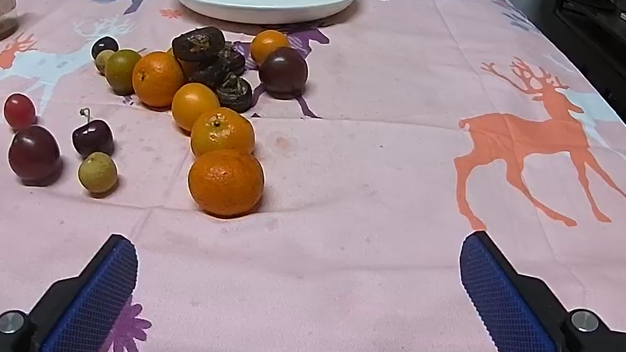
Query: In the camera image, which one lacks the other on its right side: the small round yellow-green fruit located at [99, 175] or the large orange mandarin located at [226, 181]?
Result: The large orange mandarin
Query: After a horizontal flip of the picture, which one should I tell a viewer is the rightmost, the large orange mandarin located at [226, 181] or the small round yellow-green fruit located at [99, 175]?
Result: The small round yellow-green fruit
